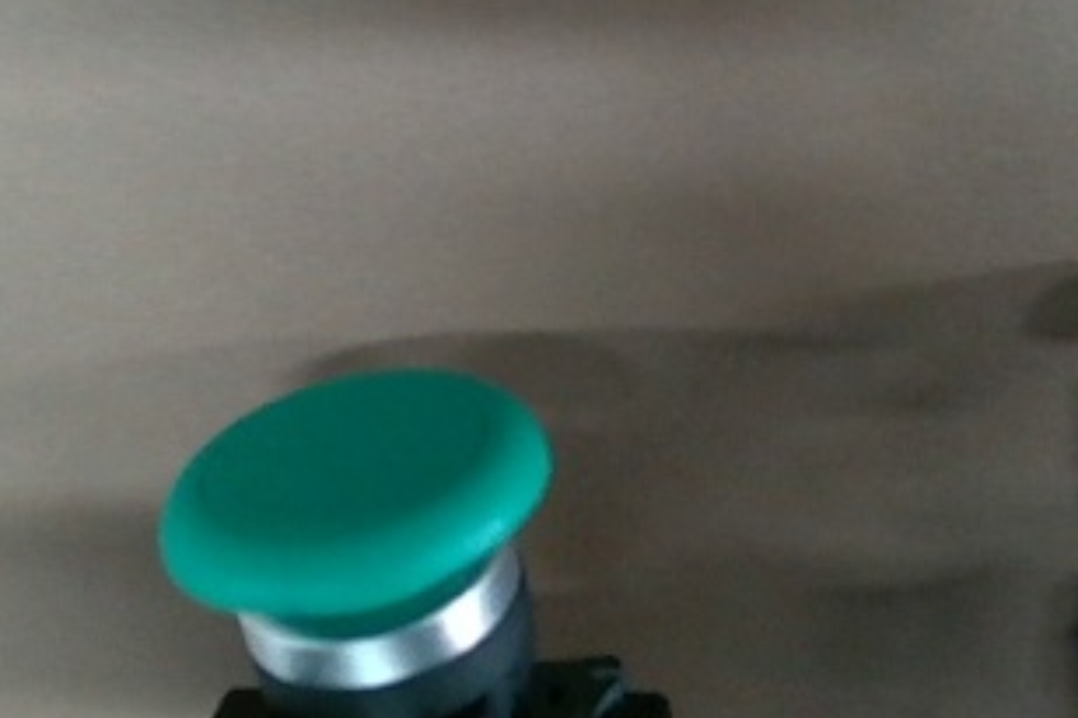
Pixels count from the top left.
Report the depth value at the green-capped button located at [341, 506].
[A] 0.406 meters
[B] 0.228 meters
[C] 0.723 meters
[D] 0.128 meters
D
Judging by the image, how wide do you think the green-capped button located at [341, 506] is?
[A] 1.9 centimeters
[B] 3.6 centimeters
B
